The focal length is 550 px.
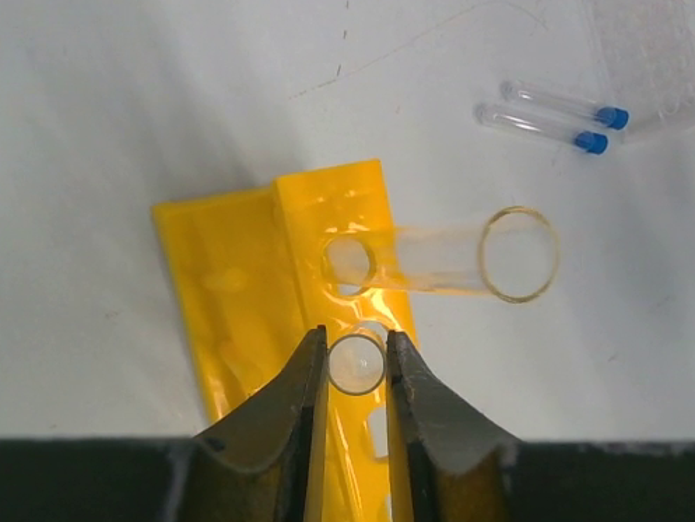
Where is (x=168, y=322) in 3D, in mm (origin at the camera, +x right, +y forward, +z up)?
(-83, 256, -29)

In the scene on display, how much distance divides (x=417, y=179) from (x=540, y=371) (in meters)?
0.142

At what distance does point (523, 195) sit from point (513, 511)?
12.33 inches

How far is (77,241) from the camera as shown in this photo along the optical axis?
242 mm

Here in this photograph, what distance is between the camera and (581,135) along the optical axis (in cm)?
33.4

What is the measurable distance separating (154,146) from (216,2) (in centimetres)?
7.5

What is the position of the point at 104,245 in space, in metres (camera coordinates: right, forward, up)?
(-0.108, 0.246, 0.007)

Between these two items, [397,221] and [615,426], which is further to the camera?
[615,426]

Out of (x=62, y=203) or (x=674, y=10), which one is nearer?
(x=62, y=203)

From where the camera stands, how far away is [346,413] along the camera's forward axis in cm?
19.8

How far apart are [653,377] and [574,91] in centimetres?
20.0

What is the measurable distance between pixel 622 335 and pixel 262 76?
27.8cm

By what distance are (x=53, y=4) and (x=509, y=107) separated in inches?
9.29

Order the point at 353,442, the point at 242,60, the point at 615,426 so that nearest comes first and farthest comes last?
the point at 353,442, the point at 242,60, the point at 615,426

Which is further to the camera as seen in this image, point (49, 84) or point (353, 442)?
point (49, 84)

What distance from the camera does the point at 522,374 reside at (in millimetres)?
327

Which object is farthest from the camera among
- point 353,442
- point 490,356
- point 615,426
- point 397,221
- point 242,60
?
point 615,426

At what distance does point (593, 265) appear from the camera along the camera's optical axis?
344 millimetres

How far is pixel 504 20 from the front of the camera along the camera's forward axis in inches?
12.50

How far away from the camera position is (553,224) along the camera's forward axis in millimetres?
332

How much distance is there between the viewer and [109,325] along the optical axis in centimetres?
24.7

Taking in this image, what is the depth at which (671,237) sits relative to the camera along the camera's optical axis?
368 millimetres

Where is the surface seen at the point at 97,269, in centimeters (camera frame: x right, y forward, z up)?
(-11.1, 24.5, -0.4)
